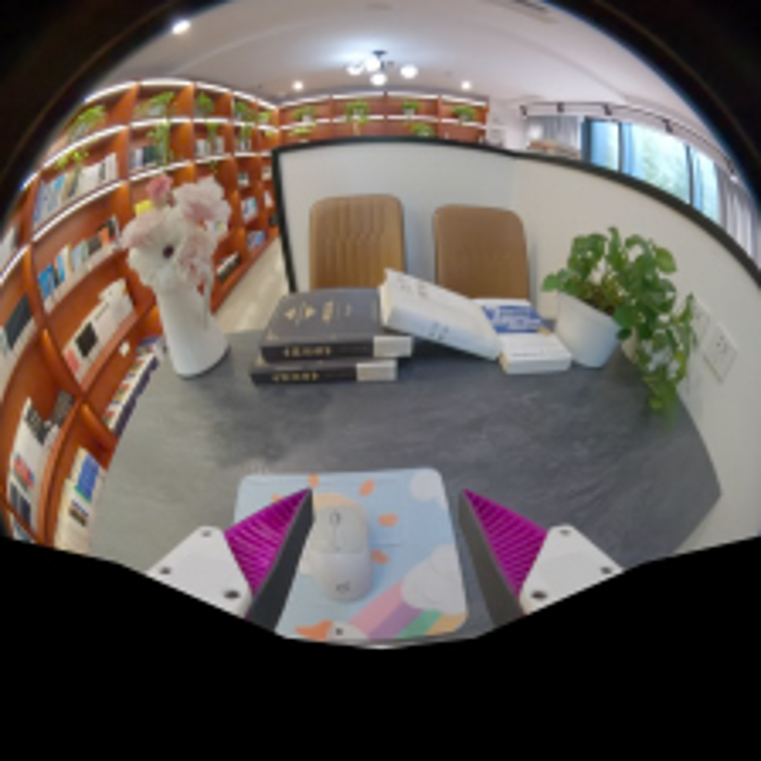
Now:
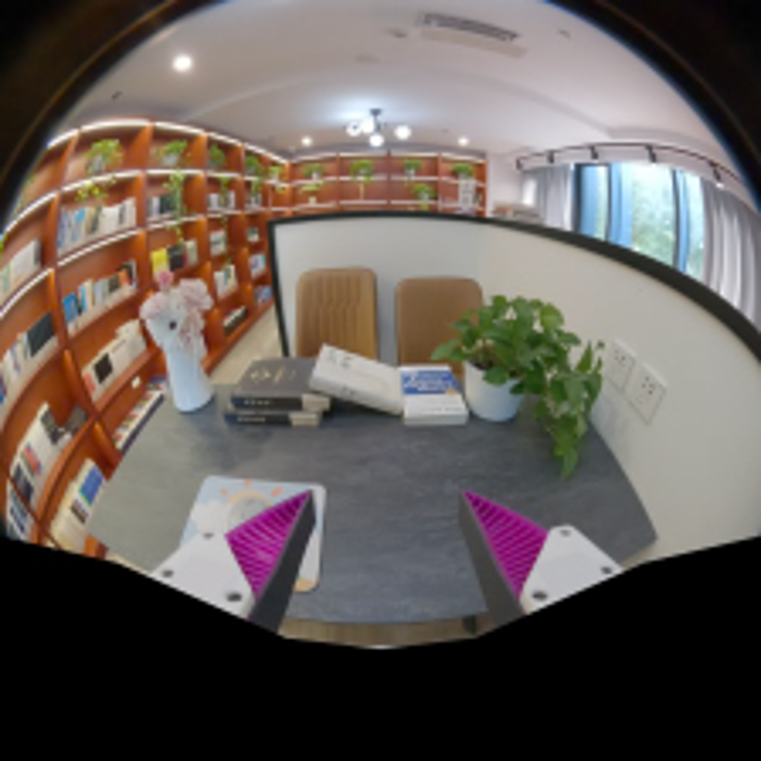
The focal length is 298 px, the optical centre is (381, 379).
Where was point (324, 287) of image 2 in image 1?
[342, 216]
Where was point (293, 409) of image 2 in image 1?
[360, 357]
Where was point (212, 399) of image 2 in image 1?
[226, 354]
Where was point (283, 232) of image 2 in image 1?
[290, 160]
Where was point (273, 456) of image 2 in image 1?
[343, 431]
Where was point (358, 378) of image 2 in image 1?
[445, 312]
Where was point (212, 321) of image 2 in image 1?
hidden
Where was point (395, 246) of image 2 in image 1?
[421, 173]
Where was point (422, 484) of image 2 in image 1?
[553, 449]
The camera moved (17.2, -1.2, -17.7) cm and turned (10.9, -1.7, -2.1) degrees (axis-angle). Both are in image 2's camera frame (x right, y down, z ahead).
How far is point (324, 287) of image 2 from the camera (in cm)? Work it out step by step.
In image 1: (342, 216)
Lens distortion: too large to triangulate
Depth by eye ~ 141.6 cm
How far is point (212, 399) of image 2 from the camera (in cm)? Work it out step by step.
In image 1: (226, 354)
Lens distortion: too large to triangulate
Depth by eye ~ 72.0 cm
